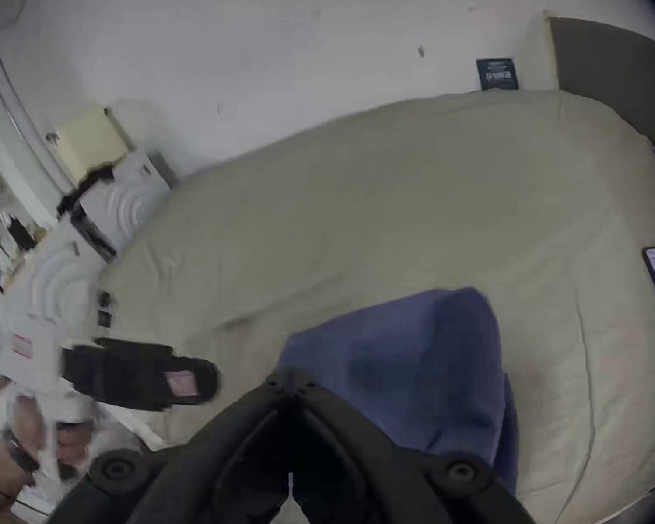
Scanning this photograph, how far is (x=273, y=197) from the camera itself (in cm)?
57.9

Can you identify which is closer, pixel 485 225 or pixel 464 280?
pixel 464 280

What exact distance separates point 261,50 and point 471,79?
2.914 feet

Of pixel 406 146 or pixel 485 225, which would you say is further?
pixel 406 146

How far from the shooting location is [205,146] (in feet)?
4.004

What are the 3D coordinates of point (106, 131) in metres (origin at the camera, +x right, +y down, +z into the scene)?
(-1.394, -0.866, 1.019)

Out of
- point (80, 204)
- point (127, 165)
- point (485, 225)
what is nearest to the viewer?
point (485, 225)

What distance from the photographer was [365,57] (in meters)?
0.772

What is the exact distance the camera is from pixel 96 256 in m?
0.881

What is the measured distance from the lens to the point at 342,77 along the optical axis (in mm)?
854

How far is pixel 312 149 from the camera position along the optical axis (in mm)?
735

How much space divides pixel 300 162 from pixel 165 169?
4.194 feet

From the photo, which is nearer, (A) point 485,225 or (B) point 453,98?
(A) point 485,225

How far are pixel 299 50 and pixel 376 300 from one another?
1.062 m

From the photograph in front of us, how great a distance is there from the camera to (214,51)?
2.628ft

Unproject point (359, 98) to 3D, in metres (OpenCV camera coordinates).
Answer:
(0.158, -0.691, 0.912)

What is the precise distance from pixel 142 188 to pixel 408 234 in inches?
58.65

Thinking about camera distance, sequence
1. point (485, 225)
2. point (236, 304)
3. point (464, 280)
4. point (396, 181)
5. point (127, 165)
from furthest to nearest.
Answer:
1. point (127, 165)
2. point (396, 181)
3. point (236, 304)
4. point (485, 225)
5. point (464, 280)

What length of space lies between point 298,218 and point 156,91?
4.448 ft

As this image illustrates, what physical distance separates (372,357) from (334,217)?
26.5 cm

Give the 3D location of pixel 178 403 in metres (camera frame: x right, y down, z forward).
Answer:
(-0.100, 0.099, 0.133)

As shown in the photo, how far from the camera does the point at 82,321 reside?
770 mm

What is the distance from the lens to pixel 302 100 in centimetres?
96.2
